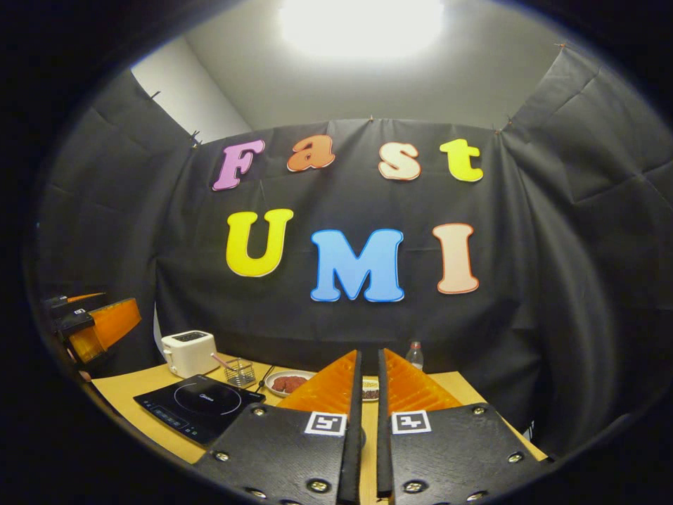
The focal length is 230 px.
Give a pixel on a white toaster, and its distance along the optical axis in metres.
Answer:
[187, 351], 0.595 metres

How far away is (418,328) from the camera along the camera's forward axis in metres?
0.772

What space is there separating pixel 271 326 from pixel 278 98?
310.8cm

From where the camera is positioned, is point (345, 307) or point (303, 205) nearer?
point (345, 307)

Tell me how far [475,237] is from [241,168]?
3.929 feet

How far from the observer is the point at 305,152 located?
3.417ft

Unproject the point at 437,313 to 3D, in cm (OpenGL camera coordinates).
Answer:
(37.4, -26.2, -76.8)

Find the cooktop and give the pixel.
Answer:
(197, 404)

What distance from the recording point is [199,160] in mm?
1131

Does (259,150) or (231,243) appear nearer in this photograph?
(231,243)

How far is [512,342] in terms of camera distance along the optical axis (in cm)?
63.8

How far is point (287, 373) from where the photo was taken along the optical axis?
73.8cm

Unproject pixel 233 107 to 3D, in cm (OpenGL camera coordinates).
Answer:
(-160.2, 238.0, -243.2)

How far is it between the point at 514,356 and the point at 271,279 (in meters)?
1.076

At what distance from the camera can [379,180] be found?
925 mm

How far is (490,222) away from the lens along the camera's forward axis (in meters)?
0.784

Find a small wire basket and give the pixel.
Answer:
(238, 372)

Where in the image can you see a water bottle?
(414,354)

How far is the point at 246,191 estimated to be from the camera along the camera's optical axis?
3.401 feet

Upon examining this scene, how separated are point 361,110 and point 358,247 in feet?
8.737

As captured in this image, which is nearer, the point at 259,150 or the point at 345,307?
the point at 345,307

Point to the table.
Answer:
[127, 400]
